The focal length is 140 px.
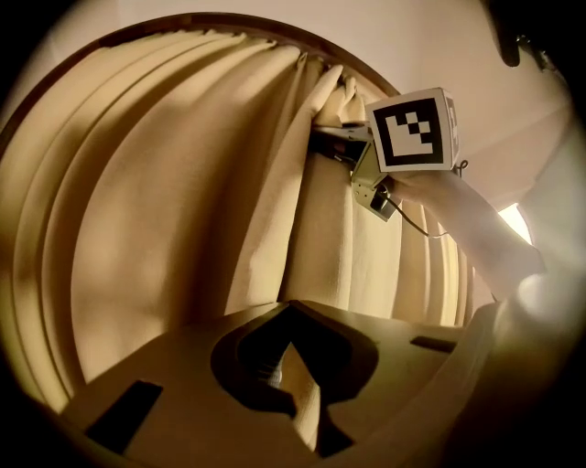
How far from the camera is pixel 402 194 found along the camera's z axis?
15.1 cm

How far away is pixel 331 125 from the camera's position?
0.503 ft

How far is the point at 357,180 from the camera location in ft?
0.503
